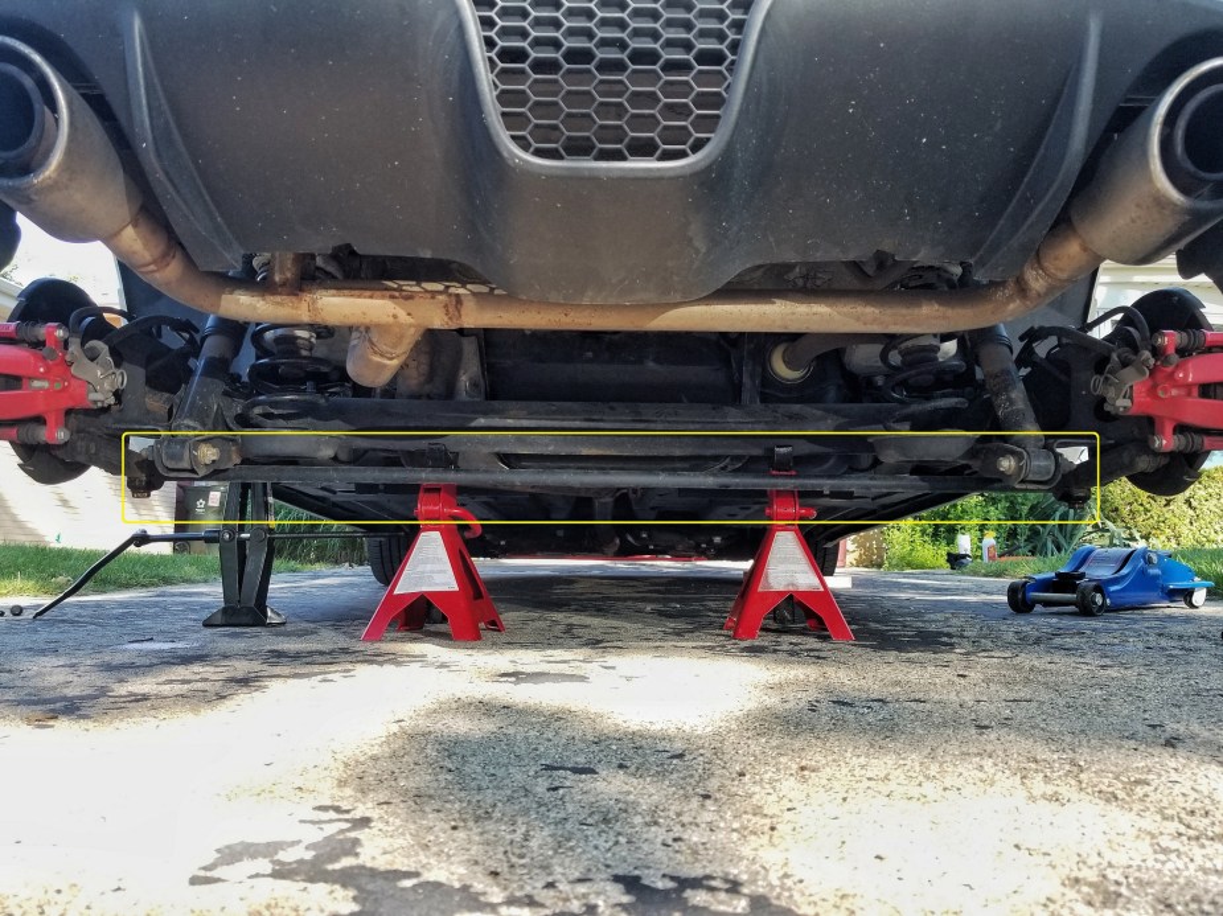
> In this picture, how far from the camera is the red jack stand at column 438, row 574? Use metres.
The red jack stand at column 438, row 574 sits about 1.87 metres away.
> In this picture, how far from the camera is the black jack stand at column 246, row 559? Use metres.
The black jack stand at column 246, row 559 sits about 2.06 metres away.
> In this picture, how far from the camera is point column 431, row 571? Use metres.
Point column 431, row 571 sits about 1.87 metres away.
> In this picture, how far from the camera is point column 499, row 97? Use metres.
Point column 499, row 97 sits about 1.25 metres away.
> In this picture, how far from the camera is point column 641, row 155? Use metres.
Point column 641, row 155 sits about 1.28 metres away.
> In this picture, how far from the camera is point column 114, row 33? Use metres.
Point column 114, row 33 sits about 1.26 metres away.
